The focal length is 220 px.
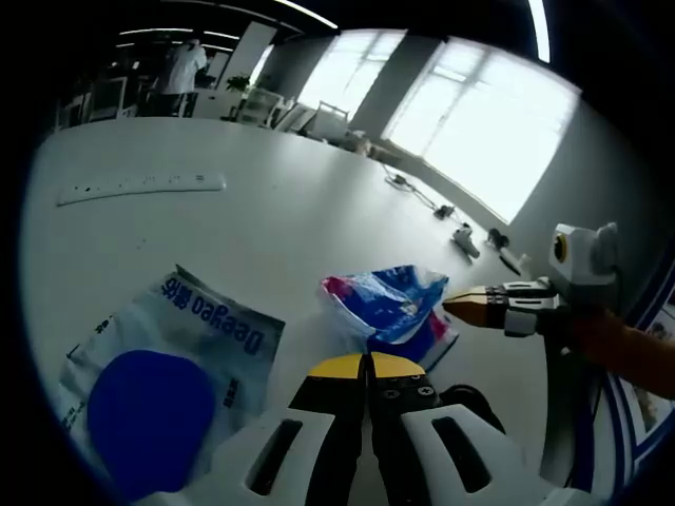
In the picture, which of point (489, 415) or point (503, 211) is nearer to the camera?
point (489, 415)

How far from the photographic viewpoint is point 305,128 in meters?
1.84

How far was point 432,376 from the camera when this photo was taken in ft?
0.63

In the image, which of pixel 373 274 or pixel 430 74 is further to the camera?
pixel 430 74

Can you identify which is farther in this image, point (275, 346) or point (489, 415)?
point (489, 415)

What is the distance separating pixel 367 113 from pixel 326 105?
911mm

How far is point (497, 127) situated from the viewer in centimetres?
158.2

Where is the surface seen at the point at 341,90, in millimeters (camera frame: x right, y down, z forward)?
(-296, -2610, 2713)

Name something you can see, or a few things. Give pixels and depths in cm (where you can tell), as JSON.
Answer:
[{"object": "white table", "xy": [264, 232], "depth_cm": 24.3}, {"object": "cable", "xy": [411, 189]}, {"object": "clear plastic bag", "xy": [174, 364]}, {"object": "long white strip", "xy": [140, 189]}, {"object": "blue tissue pack", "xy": [392, 308], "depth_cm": 17.6}]

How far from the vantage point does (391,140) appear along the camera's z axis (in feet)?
7.65

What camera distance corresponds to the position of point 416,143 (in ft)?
7.11

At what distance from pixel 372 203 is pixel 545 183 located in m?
1.91

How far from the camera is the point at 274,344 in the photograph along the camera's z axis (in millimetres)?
130

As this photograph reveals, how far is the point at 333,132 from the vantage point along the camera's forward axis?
1907mm

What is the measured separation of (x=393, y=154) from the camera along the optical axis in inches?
85.71

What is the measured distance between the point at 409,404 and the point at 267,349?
97 mm

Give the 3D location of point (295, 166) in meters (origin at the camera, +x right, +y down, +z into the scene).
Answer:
(-0.155, -0.225, 0.490)
